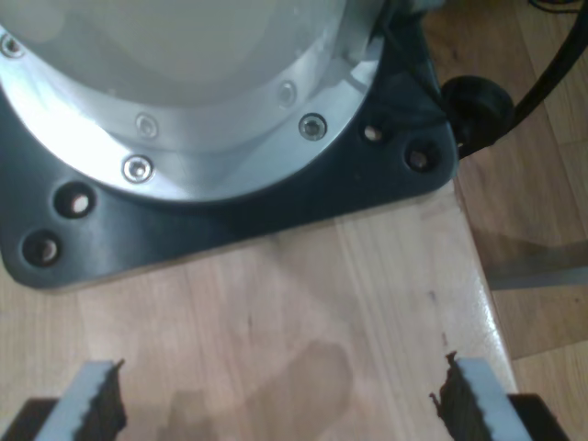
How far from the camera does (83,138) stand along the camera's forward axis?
0.163 m

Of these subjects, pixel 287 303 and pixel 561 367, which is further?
pixel 561 367

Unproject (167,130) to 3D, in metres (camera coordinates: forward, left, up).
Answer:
(0.116, 0.026, 0.020)

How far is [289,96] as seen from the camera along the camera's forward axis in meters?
0.115

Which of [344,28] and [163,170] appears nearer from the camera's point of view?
[344,28]

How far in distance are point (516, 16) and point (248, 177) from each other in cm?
103.6

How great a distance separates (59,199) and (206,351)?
2.61 inches

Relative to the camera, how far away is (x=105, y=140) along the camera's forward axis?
13.7 centimetres

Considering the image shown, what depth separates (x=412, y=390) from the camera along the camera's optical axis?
0.180 metres

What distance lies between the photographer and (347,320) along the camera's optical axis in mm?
181

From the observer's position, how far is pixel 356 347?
180 mm

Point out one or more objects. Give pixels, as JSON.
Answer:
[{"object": "black lead", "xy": [548, 81]}]

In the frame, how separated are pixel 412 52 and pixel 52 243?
0.130 metres

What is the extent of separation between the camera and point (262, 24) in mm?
83

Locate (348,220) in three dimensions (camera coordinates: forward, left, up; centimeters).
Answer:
(18.5, -1.8, 0.1)

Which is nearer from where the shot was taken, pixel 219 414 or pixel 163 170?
pixel 163 170

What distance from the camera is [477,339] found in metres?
0.183

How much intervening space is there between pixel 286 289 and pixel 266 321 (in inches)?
0.46
